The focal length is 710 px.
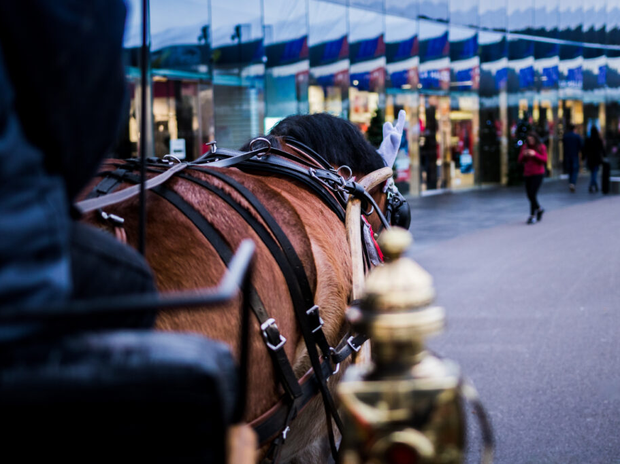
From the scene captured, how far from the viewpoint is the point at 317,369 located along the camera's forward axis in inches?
98.3

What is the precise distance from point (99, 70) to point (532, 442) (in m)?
3.63

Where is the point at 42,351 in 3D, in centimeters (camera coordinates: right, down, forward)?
(-33, 15, 88)

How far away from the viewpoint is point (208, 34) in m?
13.6

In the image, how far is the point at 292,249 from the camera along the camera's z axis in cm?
241

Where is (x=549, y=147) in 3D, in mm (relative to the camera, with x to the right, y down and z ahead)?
(9185, -3236, 27161)

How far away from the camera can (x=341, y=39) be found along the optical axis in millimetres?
17516

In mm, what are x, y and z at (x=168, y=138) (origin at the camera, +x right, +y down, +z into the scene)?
(-2686, -1782, 13436)

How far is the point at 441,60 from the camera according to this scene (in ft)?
69.7

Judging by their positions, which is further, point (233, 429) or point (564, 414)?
point (564, 414)

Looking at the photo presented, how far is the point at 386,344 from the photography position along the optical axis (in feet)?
3.08

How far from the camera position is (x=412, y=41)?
65.5 feet

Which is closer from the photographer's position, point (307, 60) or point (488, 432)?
point (488, 432)

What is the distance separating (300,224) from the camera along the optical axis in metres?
2.59

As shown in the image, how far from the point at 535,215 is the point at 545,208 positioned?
1.94 metres

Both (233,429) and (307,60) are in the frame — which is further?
(307,60)

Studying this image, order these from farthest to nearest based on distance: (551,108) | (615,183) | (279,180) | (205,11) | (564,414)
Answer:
(551,108) > (615,183) > (205,11) > (564,414) > (279,180)

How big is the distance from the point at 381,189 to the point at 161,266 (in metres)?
2.25

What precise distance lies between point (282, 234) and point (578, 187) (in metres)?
22.5

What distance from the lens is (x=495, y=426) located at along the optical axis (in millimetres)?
4290

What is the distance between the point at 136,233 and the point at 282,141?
1.71m

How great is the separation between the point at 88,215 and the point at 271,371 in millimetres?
746

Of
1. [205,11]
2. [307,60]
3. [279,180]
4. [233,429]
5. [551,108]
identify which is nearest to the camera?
[233,429]
